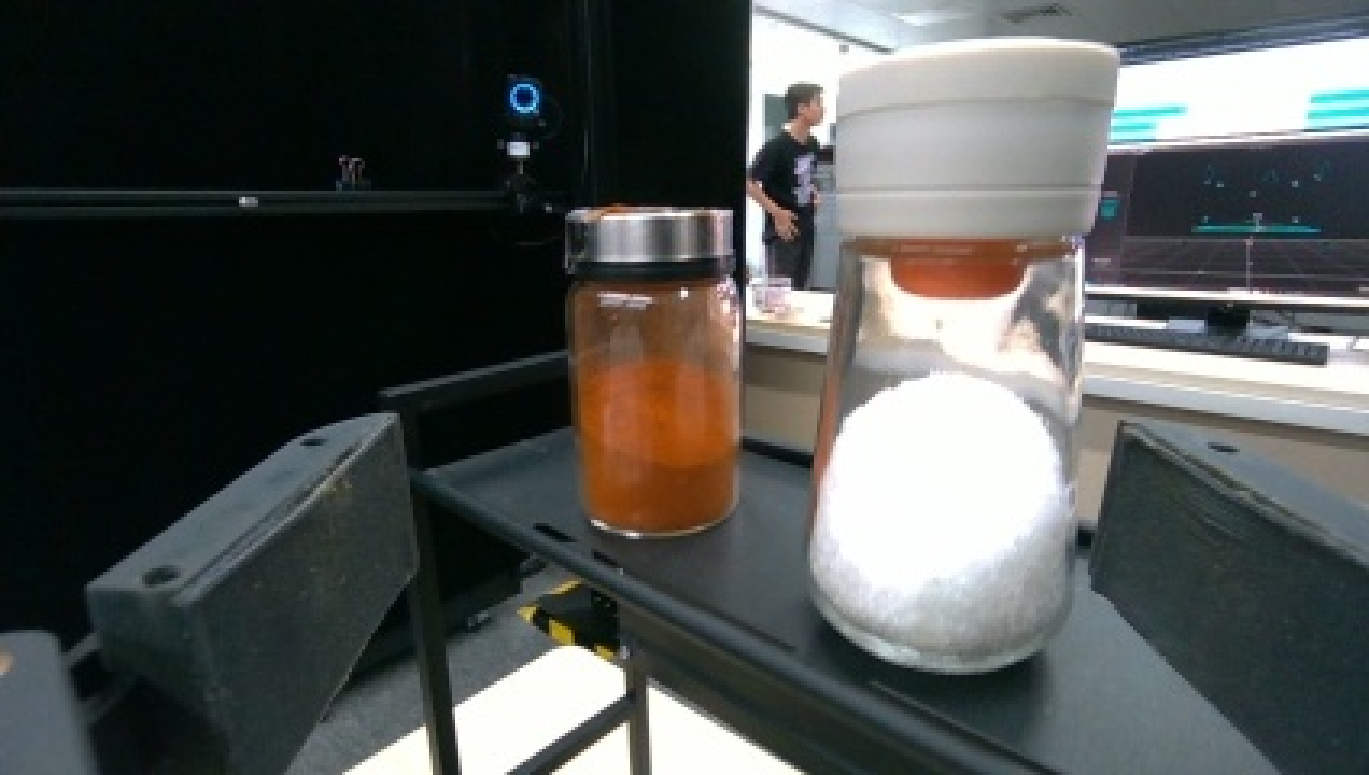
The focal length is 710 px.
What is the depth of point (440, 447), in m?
1.483
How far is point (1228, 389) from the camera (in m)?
1.242
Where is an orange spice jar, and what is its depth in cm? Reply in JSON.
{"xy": [653, 372], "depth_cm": 20.3}
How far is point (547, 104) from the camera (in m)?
1.354
